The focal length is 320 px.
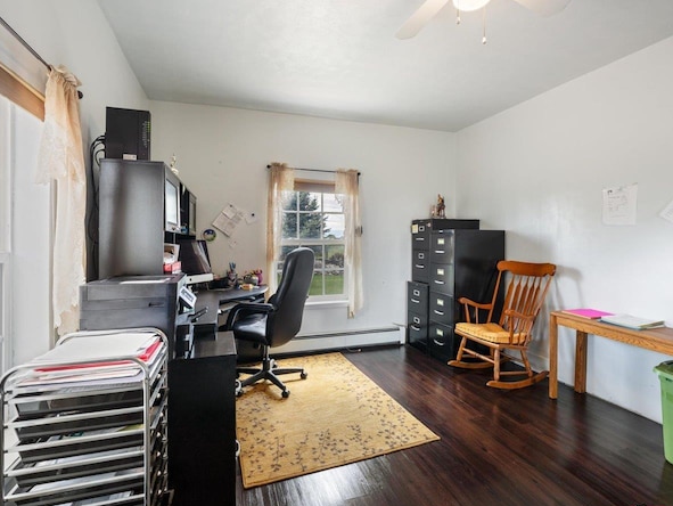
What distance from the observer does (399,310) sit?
3.95m

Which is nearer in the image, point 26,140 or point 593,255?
point 26,140

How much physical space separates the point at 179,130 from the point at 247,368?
2421 millimetres

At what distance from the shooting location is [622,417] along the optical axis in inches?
90.4

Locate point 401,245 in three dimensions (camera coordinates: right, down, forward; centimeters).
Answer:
(80, -10, 393)

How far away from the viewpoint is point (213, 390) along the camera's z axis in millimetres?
1359

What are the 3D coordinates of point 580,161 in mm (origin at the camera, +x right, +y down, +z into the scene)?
(2045, -775, 2705)

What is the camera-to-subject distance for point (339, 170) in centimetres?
358

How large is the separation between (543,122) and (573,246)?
1186 mm

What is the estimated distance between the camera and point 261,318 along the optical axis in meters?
2.79

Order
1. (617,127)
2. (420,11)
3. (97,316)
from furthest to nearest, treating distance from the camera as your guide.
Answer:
1. (617,127)
2. (420,11)
3. (97,316)

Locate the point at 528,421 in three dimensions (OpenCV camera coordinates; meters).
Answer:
(1.31, 1.14, 2.23)

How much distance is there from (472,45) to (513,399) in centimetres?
265

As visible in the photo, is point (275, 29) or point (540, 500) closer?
point (540, 500)

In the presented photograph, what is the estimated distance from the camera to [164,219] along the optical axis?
161cm

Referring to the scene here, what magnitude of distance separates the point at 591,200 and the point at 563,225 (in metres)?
0.30

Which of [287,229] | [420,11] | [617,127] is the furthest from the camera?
[287,229]

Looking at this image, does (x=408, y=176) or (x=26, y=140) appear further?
(x=408, y=176)

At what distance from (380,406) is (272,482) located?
100cm

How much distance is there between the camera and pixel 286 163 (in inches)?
134

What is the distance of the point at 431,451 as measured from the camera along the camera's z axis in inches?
74.7

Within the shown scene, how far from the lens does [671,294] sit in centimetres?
218

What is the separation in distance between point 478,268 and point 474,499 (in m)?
2.17
